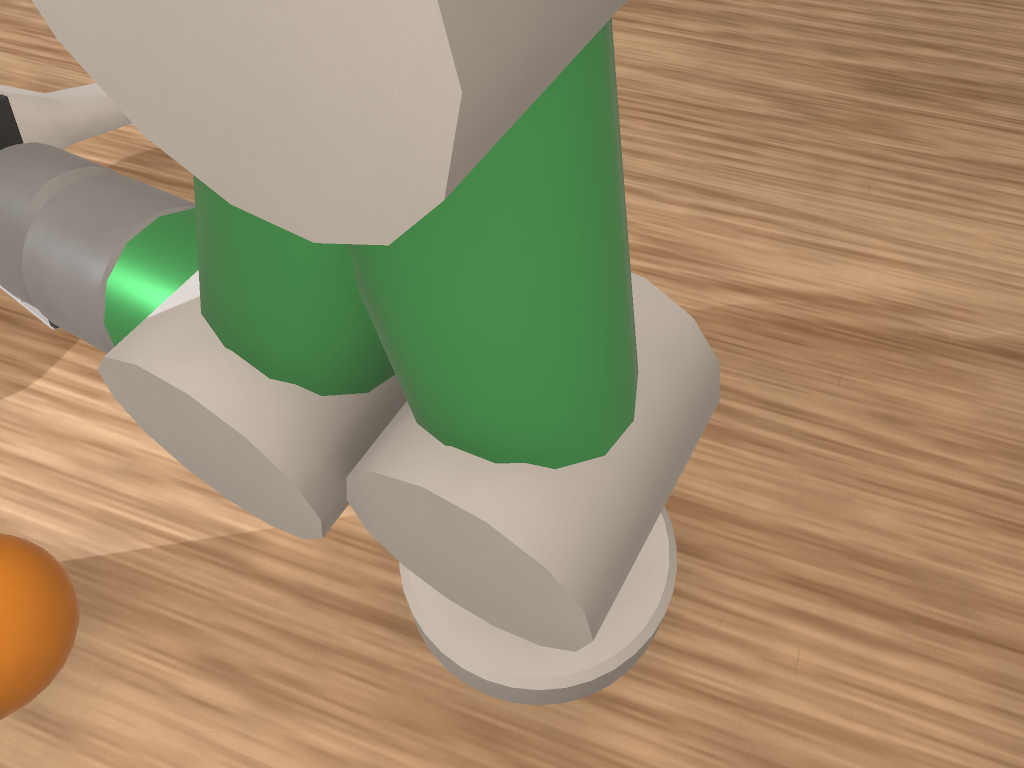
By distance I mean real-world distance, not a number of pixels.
point (632, 231) → point (56, 257) length: 33.3 cm
camera depth of point (56, 257): 31.1 cm
far object point (439, 506) vs point (963, 36): point (963, 36)
distance point (963, 36) to point (612, 533): 61.1 cm
